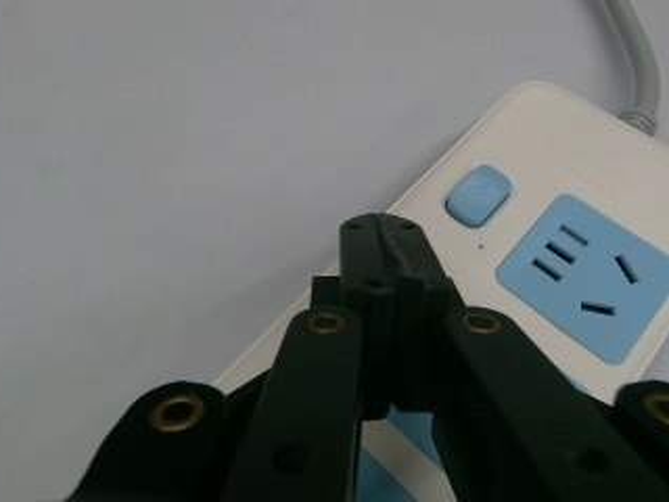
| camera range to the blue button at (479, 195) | 11.9 cm |
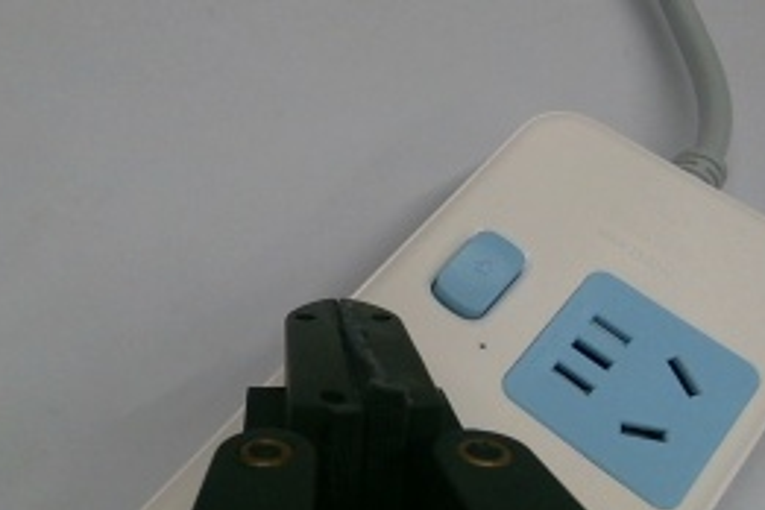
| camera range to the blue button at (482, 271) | 12.0 cm |
